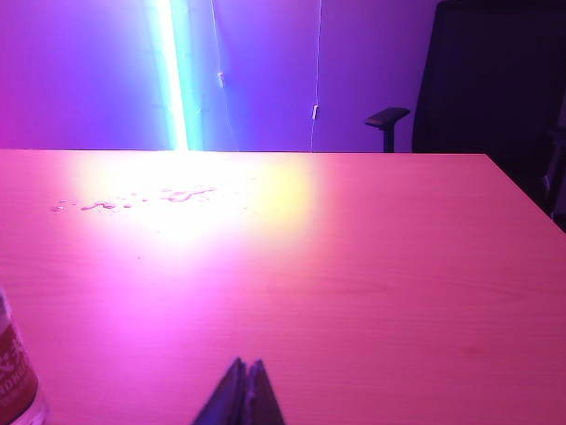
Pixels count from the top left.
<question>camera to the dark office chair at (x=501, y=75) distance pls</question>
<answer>approx. 135.4 cm</answer>
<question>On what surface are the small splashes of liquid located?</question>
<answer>On the tabletop.</answer>
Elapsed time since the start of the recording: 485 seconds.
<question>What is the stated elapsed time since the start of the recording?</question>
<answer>The stated elapsed time is 485 seconds.</answer>
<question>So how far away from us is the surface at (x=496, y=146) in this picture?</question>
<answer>approx. 141.3 cm</answer>
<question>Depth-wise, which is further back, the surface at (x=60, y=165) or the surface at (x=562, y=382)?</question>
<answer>the surface at (x=60, y=165)</answer>
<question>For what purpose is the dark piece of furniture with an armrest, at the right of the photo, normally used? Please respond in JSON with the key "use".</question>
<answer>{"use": "sitting"}</answer>
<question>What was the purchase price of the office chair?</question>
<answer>Cannot be determined from the photo.</answer>
